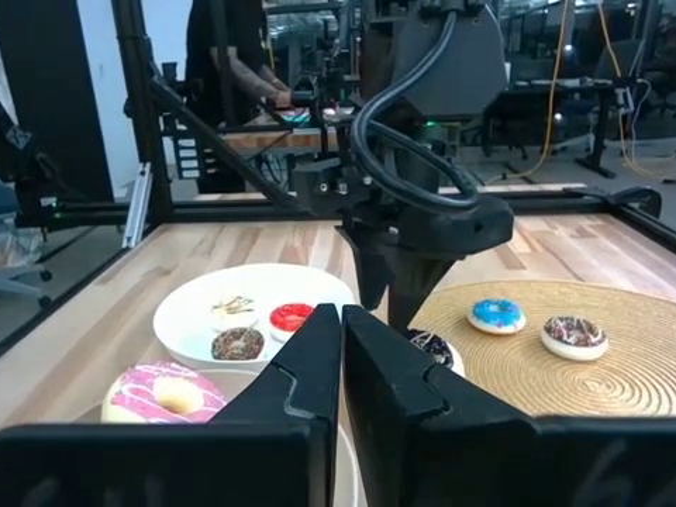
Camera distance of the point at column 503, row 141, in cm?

427.3cm

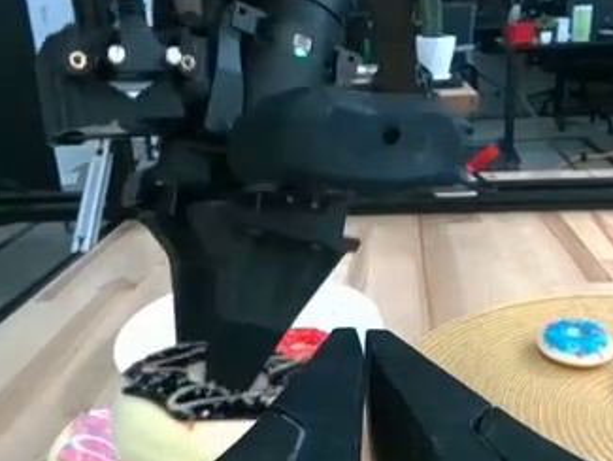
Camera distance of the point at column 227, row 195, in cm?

21.9cm

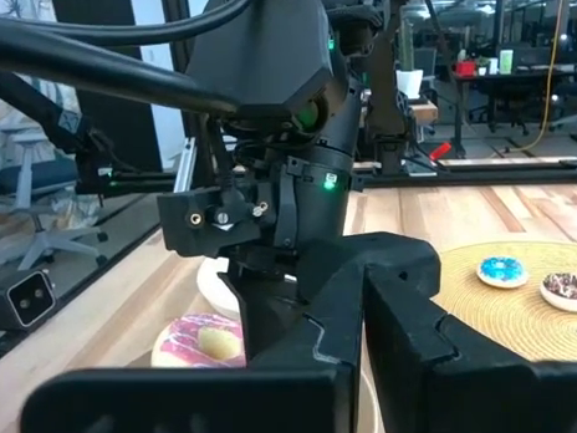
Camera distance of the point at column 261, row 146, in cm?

22.4cm

